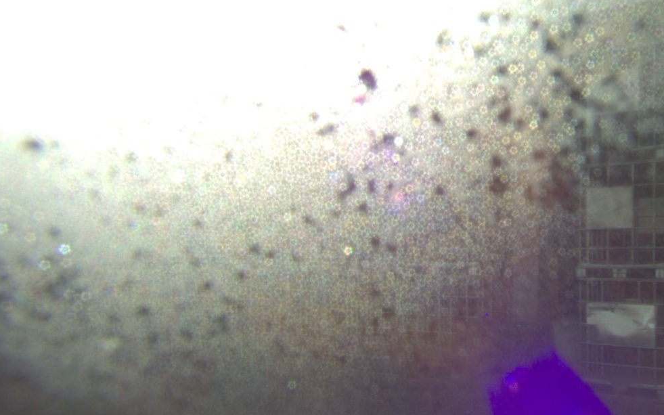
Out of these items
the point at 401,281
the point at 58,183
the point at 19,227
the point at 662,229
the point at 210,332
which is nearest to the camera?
the point at 662,229

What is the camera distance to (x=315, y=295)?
10.9 meters

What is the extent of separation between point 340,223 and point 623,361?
3963 mm

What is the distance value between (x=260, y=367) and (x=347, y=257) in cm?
222

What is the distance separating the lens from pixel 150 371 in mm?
8811

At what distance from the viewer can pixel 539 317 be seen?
6821mm

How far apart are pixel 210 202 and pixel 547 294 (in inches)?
245

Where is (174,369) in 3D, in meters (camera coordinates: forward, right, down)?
(8.84, -1.96, 2.00)

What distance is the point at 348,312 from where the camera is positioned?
866 cm

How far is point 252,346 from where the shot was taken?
9.51m

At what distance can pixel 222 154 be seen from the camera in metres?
10.3

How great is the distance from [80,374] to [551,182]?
6084mm

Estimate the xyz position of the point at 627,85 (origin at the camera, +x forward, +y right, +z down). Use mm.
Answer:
(6384, 2977, -1192)

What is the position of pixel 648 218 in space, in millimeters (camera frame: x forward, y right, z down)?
(7228, 3657, 106)

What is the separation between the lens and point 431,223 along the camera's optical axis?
876cm

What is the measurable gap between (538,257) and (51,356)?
7.22m

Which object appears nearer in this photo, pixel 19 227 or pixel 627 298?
pixel 627 298

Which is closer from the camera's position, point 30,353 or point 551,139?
point 551,139

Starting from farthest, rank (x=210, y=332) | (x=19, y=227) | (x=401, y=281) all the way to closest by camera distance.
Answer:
(x=19, y=227) > (x=210, y=332) > (x=401, y=281)

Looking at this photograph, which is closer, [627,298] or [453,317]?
[627,298]

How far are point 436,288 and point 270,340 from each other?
2.47 meters

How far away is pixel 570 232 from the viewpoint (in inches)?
825

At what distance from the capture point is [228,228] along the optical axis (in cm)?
1115
